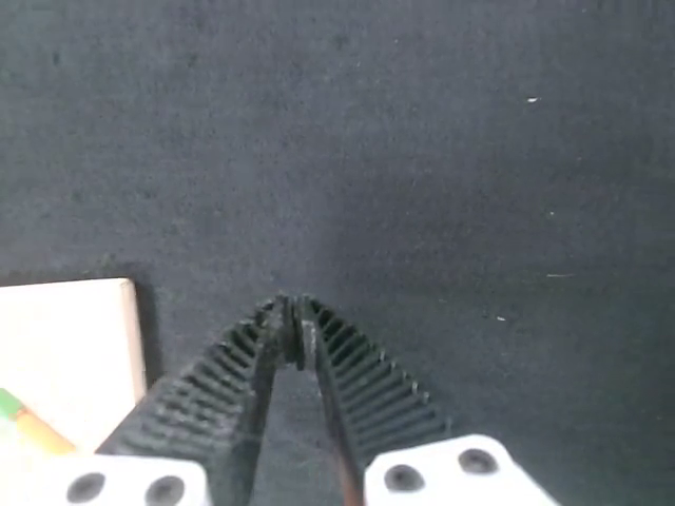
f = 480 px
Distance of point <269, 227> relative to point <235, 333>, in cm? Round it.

4

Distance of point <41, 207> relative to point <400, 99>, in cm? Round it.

11

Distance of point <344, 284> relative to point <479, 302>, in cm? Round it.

4

